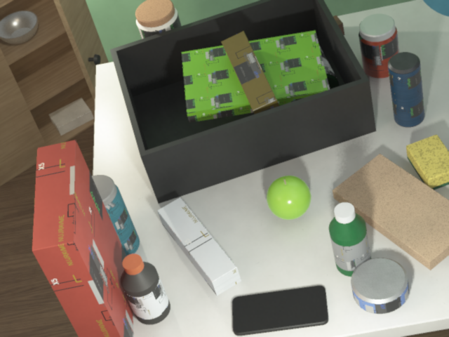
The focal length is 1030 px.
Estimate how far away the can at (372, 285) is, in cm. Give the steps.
Actual span ≈ 8.4 cm
Endpoints: (351, 285), (408, 285)
Span in the image = 408 − 351 = 57 px
Depth = focal length × actual span / span in the image = 1030 × 8.4 / 57 = 151.8 cm
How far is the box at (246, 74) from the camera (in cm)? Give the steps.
Actual span ≈ 4.3 cm
Endpoints: (238, 79), (261, 68)
Span in the image = √((261 − 238)² + (79 − 68)²) = 25 px
Depth = focal length × actual span / span in the image = 1030 × 4.3 / 25 = 177.2 cm
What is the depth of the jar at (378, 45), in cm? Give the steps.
Actual span ≈ 11.6 cm
Endpoints: (375, 14), (382, 77)
Span in the image = √((382 − 375)² + (77 − 14)²) = 63 px
Depth = focal length × actual span / span in the image = 1030 × 11.6 / 63 = 189.7 cm
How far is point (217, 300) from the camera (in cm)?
161.2
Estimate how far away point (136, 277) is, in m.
1.538
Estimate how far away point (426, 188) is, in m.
1.651
